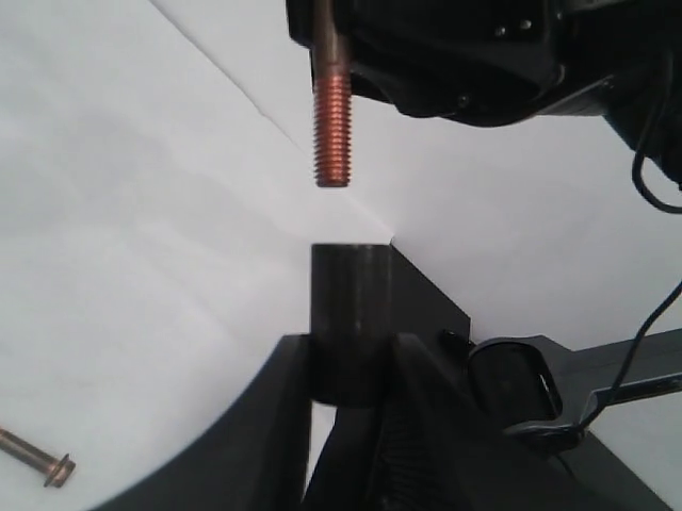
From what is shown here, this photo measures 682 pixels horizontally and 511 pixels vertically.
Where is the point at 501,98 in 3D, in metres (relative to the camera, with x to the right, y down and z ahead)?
(0.048, -0.040, 0.159)

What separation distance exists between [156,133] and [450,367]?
0.452 meters

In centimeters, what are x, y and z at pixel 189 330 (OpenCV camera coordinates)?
(-12.7, 8.1, 43.8)

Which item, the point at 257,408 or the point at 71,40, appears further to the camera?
the point at 71,40

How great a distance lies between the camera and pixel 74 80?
0.529 meters

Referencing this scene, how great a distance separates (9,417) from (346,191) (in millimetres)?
528

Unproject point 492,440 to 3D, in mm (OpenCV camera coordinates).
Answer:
(21, 29, 75)

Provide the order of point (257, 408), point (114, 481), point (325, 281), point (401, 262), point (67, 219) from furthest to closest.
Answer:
point (401, 262) → point (67, 219) → point (114, 481) → point (325, 281) → point (257, 408)

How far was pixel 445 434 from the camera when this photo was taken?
7.6cm

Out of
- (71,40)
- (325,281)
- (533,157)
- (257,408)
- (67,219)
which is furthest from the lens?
(533,157)

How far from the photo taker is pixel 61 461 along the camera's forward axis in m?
0.309

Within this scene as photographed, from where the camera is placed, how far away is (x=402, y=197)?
0.742 meters

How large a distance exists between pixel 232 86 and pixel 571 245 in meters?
0.504

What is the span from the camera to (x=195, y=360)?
42.5 cm

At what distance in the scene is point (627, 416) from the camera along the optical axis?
2.566 ft

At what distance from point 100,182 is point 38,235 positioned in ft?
0.284

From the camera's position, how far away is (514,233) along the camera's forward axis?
711mm

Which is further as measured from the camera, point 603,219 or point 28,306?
point 603,219

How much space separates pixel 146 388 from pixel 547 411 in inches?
12.28

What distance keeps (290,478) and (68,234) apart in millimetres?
393

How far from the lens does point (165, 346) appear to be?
41.4 cm

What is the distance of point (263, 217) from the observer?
1.969 feet

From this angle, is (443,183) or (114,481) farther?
(443,183)
